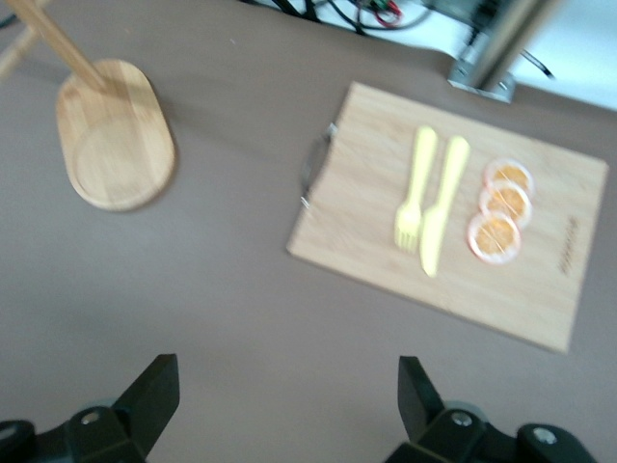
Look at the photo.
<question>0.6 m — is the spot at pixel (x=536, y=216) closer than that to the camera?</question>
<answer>yes</answer>
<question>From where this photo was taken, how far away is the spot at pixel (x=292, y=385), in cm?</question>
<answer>~41.9 cm</answer>
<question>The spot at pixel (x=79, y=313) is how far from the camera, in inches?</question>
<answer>~17.4 in</answer>
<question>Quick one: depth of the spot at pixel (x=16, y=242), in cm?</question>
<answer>~46.2 cm</answer>
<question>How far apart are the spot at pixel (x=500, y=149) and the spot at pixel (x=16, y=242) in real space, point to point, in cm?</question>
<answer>~61.3 cm</answer>
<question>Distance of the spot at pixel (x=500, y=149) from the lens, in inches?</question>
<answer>~18.1 in</answer>
